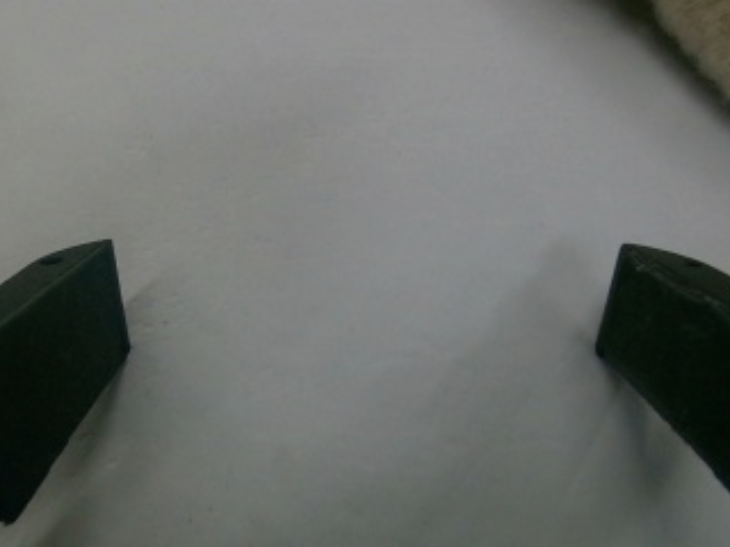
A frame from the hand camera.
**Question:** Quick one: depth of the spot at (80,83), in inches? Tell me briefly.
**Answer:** The camera sees the spot at (80,83) at a depth of 4.6 in.

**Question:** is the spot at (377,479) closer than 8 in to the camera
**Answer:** Yes.

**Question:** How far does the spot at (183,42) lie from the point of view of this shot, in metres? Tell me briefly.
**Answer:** In camera coordinates, the spot at (183,42) has a depth of 0.126 m.

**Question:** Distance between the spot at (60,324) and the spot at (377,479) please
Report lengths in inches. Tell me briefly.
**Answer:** As the crow flies, the spot at (60,324) to the spot at (377,479) is 2.3 in.

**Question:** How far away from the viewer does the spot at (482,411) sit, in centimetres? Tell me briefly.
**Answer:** The spot at (482,411) sits 9.4 cm from the camera.

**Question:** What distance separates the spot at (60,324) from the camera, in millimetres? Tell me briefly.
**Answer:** The distance between the lens and the spot at (60,324) is 67 mm.

